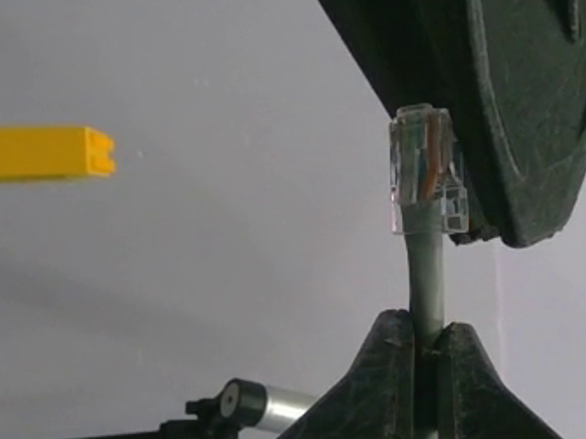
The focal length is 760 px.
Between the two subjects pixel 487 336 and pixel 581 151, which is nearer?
pixel 581 151

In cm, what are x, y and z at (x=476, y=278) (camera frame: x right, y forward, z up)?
(19.1, 76.8, -6.2)

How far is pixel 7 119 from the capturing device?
2.529 ft

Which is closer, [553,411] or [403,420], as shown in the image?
[403,420]

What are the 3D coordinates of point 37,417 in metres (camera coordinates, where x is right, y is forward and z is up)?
(-0.237, 0.773, -0.189)

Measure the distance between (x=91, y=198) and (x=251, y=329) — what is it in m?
0.20

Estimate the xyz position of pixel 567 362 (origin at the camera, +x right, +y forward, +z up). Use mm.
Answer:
(293, 771, -154)

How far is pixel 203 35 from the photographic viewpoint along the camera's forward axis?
771mm

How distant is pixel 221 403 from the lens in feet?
1.76

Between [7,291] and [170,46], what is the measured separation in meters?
0.28

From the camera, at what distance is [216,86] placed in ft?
2.53

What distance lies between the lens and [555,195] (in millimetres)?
125

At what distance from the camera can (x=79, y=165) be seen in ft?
1.76

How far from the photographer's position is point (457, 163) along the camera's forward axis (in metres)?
0.13

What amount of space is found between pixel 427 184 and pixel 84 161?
438 mm

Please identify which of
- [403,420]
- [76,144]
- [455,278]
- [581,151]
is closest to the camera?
[403,420]

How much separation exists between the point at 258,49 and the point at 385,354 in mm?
689

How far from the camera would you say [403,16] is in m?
0.14

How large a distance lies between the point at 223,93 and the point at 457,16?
67.2 centimetres

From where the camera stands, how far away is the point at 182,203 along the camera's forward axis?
2.538ft

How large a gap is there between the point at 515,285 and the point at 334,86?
278 millimetres

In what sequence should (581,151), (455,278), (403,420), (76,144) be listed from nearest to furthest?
(403,420) → (581,151) → (76,144) → (455,278)

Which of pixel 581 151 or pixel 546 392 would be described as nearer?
pixel 581 151
